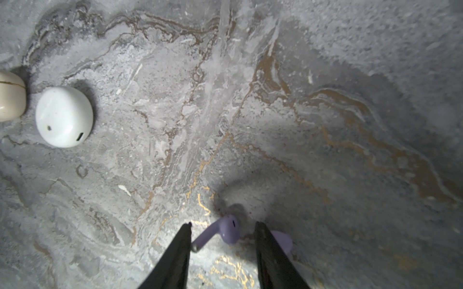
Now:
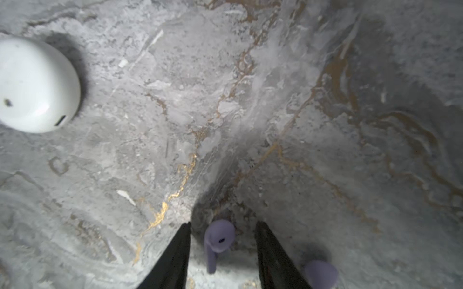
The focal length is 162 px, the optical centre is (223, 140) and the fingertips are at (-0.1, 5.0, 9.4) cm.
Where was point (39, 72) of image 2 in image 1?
[66, 106]
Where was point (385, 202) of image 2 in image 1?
[330, 172]
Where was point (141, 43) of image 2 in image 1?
[129, 75]
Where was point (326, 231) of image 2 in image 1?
[280, 204]
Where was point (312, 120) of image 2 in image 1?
[253, 109]
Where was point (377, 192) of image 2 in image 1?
[320, 163]
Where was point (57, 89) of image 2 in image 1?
[77, 115]
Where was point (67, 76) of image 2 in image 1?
[83, 106]
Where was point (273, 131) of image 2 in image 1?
[224, 122]
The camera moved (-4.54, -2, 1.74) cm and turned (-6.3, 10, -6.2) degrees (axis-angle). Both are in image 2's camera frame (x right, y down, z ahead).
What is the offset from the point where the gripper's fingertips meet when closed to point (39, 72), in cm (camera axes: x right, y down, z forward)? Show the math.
Same point in image 1: (66, 106)
Lens distortion: small
Corrected for the turn = (66, 106) rotated by (6.3, -10, 6.2) degrees = (-2, 53)
Shift in x = -2 - 39 = -41 px
Pixels from centre = -2 - 223 = -225 px
Depth = (focal length * move right - pixels from centre * move ahead) / shift = (162 * (-4.54) - (-225) * 1.74) / (-41) = (-735.48 - (-391.5)) / (-41) = -343.98 / (-41) = 8.4 cm
Right of the camera ~ -9.5 cm
Down from the camera ~ -3.3 cm
Offset = (right, down, depth) - fingertips = (-9.5, -3.3, 8.4) - (-0.1, 5.0, 9.4) = (-9.4, -8.3, -1.0) cm
If I closed now, would that point be between the fingertips? no
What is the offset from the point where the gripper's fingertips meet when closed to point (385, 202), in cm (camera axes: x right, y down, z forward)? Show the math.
Same point in image 1: (330, 172)
Lens distortion: small
Corrected for the turn = (330, 172) rotated by (6.3, -10, 6.2) degrees = (289, 161)
Shift in x = 289 - 385 = -96 px
Pixels from centre = 289 - 223 = 66 px
Depth = (focal length * move right - pixels from centre * move ahead) / shift = (162 * (-4.54) - 66 * 1.74) / (-96) = (-735.48 - 114.84) / (-96) = -850.32 / (-96) = 8.9 cm
Right of the camera ~ 9.0 cm
Down from the camera ~ 3.2 cm
Offset = (right, down, depth) - fingertips = (9.0, 3.2, 8.9) - (-0.1, 5.0, 9.4) = (9.1, -1.8, -0.5) cm
If I closed now, would that point be between the fingertips? no
